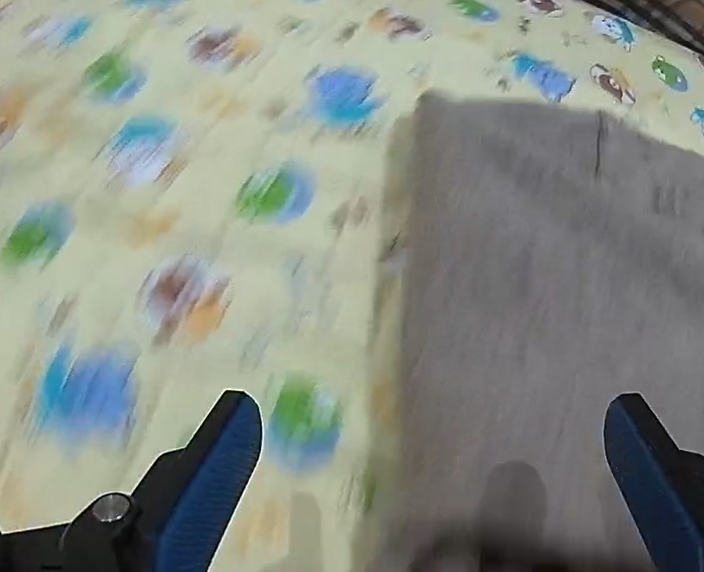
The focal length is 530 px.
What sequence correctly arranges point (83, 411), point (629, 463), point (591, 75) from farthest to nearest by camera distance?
point (591, 75) → point (83, 411) → point (629, 463)

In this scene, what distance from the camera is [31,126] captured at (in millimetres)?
180

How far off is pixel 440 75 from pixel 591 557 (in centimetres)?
20.3

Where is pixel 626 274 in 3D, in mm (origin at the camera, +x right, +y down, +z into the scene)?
(104, -4, 185)

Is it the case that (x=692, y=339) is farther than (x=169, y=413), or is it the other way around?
(x=692, y=339)

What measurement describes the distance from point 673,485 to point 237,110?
0.628 feet

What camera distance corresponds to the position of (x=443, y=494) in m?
0.140

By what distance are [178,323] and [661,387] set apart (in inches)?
6.44

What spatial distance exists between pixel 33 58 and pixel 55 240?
93mm

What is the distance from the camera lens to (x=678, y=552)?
0.213ft

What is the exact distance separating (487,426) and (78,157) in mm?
171

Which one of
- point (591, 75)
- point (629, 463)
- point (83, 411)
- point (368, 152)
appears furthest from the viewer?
point (591, 75)

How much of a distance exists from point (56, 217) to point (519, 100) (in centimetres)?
19.3

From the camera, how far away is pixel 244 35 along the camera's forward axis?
21.9 centimetres

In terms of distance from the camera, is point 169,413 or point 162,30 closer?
point 169,413

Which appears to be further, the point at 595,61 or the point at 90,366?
the point at 595,61

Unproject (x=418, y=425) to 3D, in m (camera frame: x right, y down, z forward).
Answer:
(0.018, 0.040, 0.149)

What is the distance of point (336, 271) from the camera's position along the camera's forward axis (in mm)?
182

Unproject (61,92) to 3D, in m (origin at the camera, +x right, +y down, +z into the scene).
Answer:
(-0.122, -0.076, 0.187)

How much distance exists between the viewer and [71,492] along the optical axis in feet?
0.429

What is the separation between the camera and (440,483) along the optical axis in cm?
14.2

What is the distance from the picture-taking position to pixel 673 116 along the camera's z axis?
0.252 metres

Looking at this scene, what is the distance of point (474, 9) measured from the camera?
257 mm
